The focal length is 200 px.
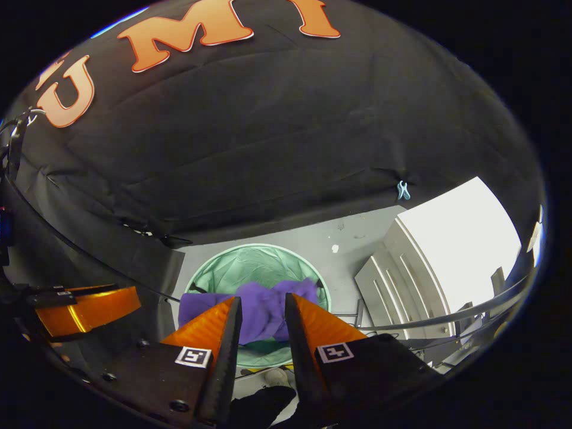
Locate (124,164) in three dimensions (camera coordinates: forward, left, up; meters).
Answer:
(0.506, 0.604, 0.227)

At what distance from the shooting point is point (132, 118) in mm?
377

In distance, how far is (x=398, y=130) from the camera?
724mm

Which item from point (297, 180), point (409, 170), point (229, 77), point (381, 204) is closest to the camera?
point (229, 77)

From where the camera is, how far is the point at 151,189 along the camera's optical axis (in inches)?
25.95

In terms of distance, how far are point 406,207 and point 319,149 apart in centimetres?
86.7

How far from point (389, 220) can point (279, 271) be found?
0.865m

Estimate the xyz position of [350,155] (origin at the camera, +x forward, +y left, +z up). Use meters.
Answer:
(0.815, -0.305, 0.306)

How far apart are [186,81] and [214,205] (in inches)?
25.68

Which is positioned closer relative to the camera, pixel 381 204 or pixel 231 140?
pixel 231 140

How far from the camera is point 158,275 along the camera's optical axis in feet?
3.001

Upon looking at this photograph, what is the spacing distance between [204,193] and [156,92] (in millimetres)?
538

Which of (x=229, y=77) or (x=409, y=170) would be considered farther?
(x=409, y=170)

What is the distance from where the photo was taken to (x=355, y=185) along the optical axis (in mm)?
1002

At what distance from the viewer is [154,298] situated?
0.710 m

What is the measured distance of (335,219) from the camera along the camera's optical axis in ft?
3.994

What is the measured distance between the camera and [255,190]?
2.846 ft

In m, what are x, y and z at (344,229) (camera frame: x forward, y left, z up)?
(1.166, -0.375, -0.102)

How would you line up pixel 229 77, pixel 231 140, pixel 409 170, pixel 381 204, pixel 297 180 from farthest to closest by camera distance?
pixel 381 204 → pixel 409 170 → pixel 297 180 → pixel 231 140 → pixel 229 77

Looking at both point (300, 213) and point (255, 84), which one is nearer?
point (255, 84)

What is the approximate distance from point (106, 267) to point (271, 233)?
3.200 feet

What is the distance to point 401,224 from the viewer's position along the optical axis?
0.440 m

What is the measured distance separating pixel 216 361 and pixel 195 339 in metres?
0.022
